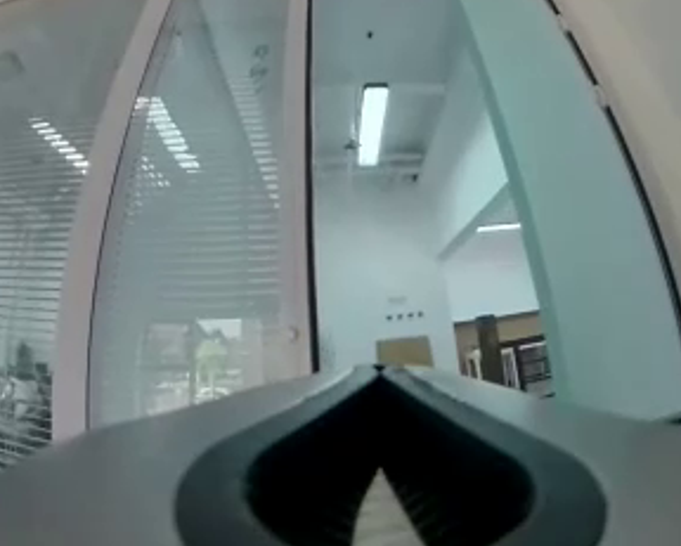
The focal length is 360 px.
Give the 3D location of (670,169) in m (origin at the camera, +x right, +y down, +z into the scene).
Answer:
(0.936, -0.250, 0.733)

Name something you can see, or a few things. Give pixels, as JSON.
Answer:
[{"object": "door", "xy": [540, 213]}]

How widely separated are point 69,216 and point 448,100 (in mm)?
3504

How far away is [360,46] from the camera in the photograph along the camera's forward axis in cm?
274.5

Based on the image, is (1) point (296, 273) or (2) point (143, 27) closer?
(1) point (296, 273)

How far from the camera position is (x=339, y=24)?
99.64 inches

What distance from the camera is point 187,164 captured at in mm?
748

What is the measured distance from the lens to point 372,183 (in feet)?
15.292

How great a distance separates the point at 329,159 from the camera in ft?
14.450

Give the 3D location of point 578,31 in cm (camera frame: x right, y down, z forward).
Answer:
(79.5, -78.1, 84.9)

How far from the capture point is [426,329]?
429.9 centimetres

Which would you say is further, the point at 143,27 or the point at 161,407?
the point at 143,27

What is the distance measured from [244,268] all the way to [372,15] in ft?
9.062

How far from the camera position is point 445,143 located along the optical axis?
354.3 cm

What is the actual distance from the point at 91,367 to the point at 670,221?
1383 mm

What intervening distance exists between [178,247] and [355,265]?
12.335ft

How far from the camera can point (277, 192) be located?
2.411ft

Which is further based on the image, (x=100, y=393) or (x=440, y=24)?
(x=440, y=24)
